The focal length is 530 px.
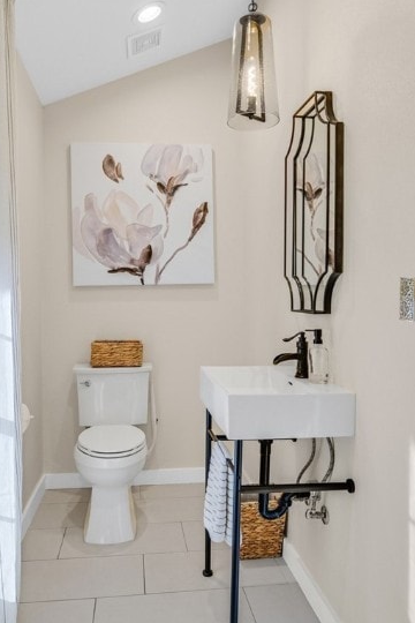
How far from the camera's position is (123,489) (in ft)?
8.85

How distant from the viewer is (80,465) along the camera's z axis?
2622 millimetres

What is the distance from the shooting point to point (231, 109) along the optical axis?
2.11 meters

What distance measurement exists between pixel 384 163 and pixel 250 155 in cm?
163

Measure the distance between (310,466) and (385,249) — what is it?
1042 millimetres

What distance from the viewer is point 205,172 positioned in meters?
3.32

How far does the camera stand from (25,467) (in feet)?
9.14

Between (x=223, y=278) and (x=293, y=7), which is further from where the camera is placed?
(x=223, y=278)

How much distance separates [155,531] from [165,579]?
0.47 meters

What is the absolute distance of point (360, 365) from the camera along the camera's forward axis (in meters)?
1.77

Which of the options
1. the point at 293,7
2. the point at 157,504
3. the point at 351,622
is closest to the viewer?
the point at 351,622

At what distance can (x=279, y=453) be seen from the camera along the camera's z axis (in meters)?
2.65

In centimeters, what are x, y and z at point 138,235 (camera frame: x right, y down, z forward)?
(-43, -47, 327)

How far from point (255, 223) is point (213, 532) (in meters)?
1.73

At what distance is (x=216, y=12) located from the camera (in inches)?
111

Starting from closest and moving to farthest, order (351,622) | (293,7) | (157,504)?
(351,622) → (293,7) → (157,504)

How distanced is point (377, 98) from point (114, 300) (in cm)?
211

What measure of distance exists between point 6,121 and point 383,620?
1995 mm

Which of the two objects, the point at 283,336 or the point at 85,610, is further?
the point at 283,336

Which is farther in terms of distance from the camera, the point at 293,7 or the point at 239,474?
the point at 293,7

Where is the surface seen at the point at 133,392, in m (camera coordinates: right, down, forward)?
(-0.44, 0.48, 3.14)

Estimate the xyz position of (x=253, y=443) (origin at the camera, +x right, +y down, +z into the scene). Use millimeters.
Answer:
(257, 746, 3045)

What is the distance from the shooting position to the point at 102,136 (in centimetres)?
324
